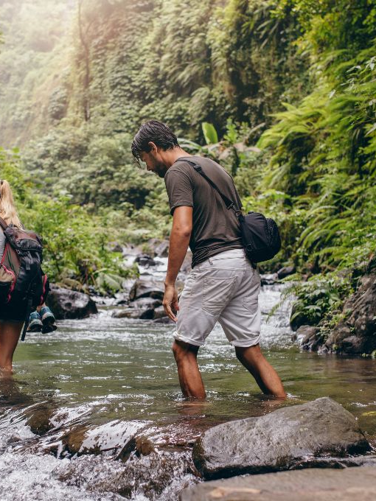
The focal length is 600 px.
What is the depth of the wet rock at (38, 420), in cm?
398.3
